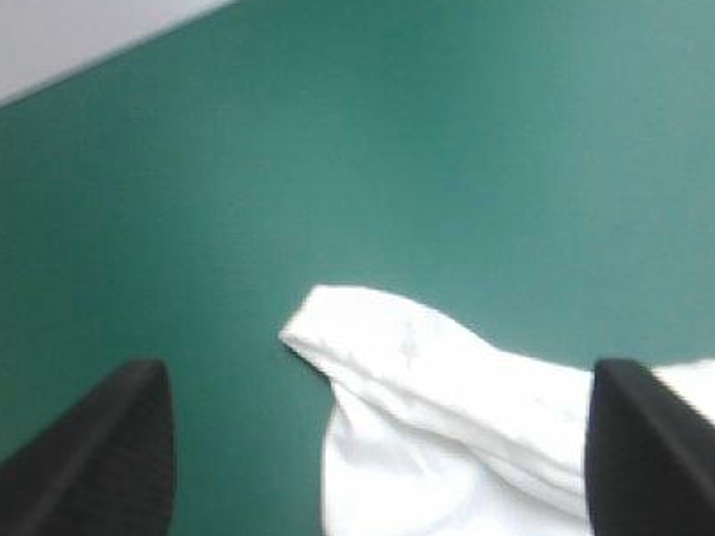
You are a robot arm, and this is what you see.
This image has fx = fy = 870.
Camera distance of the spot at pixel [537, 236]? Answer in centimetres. The depth is 35.0 cm.
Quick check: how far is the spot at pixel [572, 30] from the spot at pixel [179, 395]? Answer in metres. Around 0.234 m.
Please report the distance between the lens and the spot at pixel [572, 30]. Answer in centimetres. 39.1 cm from the camera.
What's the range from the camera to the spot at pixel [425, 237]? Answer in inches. Roughly 14.2 in from the viewpoint.
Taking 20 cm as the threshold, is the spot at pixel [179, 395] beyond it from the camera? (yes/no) Yes
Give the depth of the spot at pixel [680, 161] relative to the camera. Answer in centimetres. Close to 35.1 cm.
